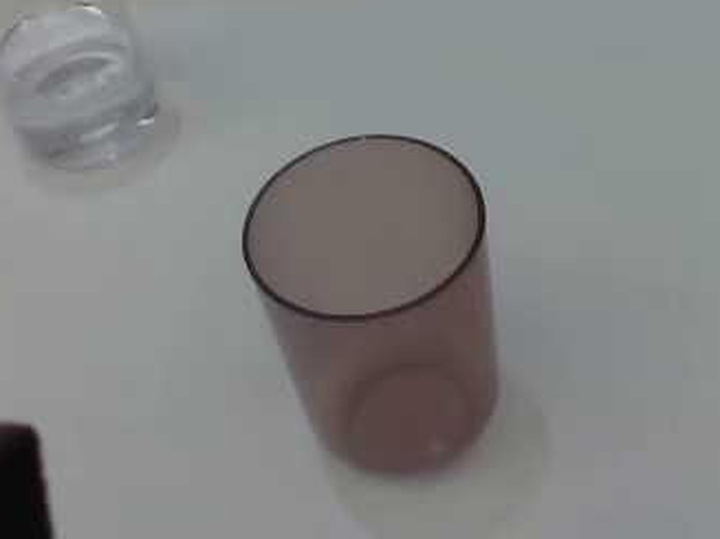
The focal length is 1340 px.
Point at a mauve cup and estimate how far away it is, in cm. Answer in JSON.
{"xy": [366, 232], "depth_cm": 42.2}
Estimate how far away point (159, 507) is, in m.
0.429
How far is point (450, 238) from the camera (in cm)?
40.5
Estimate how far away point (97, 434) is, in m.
0.450
